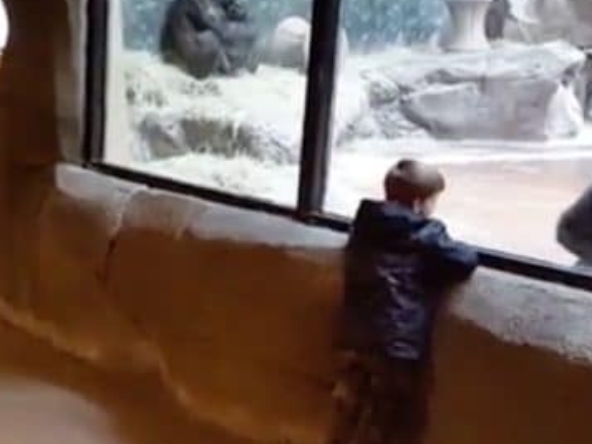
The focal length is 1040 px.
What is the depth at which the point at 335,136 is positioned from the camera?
286 cm

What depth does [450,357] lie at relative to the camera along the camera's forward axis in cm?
233

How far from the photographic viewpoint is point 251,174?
10.2ft

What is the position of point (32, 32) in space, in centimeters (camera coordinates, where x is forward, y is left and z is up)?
(351, 88, 63)

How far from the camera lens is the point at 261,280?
2750mm

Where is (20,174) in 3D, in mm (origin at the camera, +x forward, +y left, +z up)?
(3572, 937, 160)

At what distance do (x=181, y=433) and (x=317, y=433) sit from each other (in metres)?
0.43

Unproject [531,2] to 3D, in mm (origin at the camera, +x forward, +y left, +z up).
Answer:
(2833, -645, 602)

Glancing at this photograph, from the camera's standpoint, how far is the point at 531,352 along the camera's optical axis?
2.17 meters

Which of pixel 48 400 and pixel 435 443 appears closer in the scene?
pixel 435 443

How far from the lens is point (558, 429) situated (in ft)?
6.97

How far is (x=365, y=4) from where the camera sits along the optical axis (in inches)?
113

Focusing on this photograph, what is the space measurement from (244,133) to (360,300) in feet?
3.19

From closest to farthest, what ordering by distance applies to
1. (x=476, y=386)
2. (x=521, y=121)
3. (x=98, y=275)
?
(x=476, y=386) < (x=521, y=121) < (x=98, y=275)

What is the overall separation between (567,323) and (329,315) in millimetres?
656

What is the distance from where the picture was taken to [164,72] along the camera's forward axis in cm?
349

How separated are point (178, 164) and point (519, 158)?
1.16 meters

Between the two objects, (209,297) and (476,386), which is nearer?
(476,386)

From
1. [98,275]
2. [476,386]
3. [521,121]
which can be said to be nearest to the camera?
[476,386]

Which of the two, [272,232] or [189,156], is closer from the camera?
[272,232]

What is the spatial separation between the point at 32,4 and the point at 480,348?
2033 millimetres

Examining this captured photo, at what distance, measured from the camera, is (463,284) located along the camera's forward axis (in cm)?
235

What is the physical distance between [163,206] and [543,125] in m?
1.14
